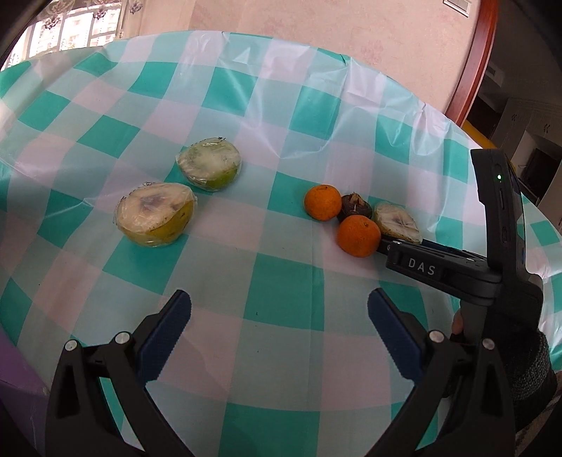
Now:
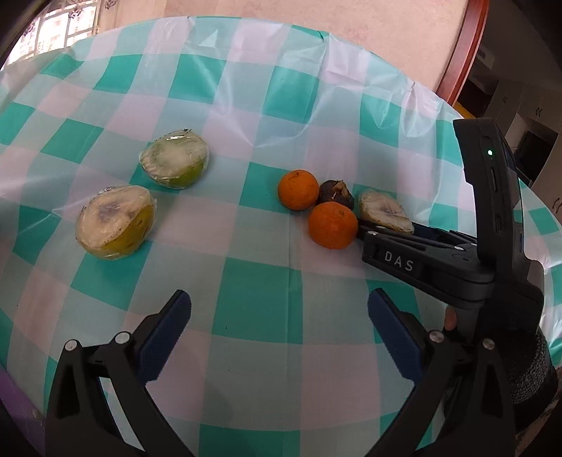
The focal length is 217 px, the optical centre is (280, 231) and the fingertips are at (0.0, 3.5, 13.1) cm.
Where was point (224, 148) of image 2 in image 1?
[253, 157]
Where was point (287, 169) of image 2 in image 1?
[311, 181]
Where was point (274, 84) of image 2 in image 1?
[301, 102]
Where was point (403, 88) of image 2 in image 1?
[415, 109]
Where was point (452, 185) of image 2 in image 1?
[458, 200]
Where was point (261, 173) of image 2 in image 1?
[287, 182]
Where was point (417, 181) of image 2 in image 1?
[425, 196]
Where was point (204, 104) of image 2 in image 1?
[236, 116]
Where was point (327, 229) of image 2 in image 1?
[353, 238]
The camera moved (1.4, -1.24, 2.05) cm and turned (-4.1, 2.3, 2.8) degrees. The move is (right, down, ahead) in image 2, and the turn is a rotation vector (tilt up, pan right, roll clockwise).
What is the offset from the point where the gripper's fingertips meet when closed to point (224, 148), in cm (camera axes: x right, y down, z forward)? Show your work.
Same point in image 1: (253, 157)
Lens distortion: too large to triangulate
Estimated depth ≈ 20.9 cm
Right of the camera ≈ -5.9 cm
Down from the camera ≈ -8.6 cm
From the fingertips = (right, down, depth) - fingertips = (-5.9, -8.6, 20.9) - (0.0, 3.5, 13.1) = (-5.9, -12.1, 7.8) cm
Would the fingertips close on that exact spot? no
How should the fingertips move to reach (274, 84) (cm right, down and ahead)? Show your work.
Same point in image 1: (301, 102)
Lens distortion: too large to triangulate
Estimated depth ≈ 18.9 cm
Right of the camera ≈ -0.6 cm
Down from the camera ≈ -15.3 cm
From the fingertips = (right, down, depth) - fingertips = (-0.6, -15.3, 18.9) - (0.0, 3.5, 13.1) = (-0.6, -18.8, 5.8) cm
Would the fingertips close on that exact spot? no
